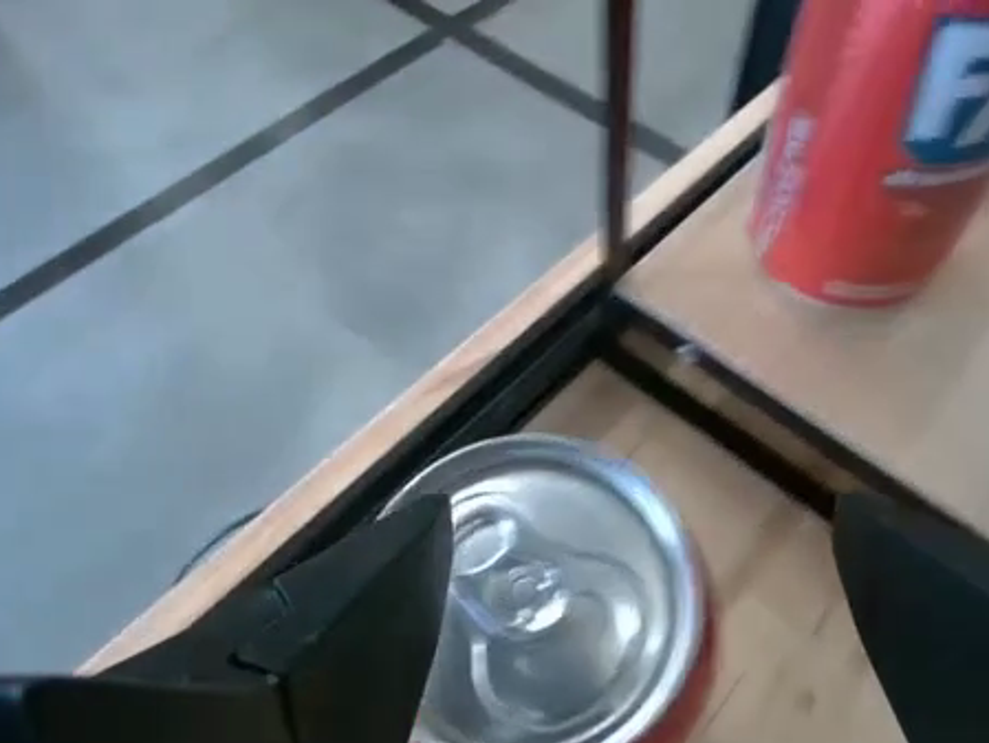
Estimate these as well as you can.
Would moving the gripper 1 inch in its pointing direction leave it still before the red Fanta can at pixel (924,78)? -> Yes
